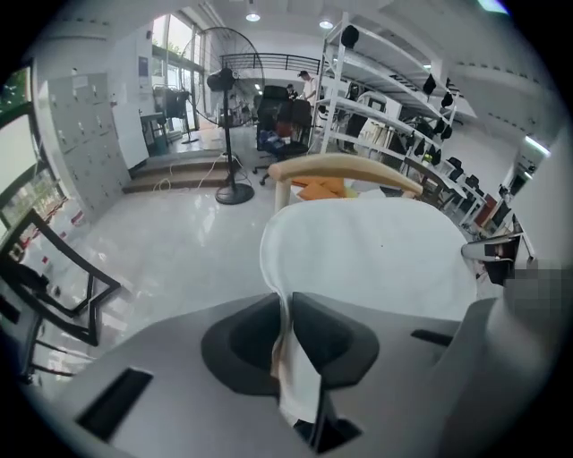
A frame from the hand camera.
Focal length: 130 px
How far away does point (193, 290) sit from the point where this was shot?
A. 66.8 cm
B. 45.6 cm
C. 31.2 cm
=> A.
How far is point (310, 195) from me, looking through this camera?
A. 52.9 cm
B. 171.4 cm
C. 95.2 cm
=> C.
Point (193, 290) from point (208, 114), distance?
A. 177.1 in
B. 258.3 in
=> B.
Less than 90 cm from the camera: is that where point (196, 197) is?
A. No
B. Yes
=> A.
